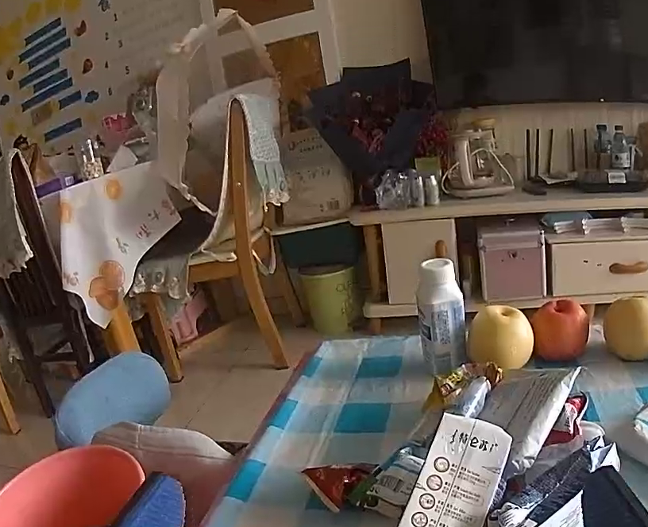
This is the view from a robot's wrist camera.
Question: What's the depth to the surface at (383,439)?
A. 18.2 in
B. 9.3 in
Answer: A.

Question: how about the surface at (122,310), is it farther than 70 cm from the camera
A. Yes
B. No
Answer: A.

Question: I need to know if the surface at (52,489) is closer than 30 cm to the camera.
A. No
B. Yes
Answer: A.

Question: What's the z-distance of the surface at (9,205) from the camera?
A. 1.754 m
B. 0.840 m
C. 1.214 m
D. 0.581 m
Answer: C.

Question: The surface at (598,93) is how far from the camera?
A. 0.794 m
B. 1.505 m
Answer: B.

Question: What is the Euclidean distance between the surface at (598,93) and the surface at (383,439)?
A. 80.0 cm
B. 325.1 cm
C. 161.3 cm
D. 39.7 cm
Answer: C.

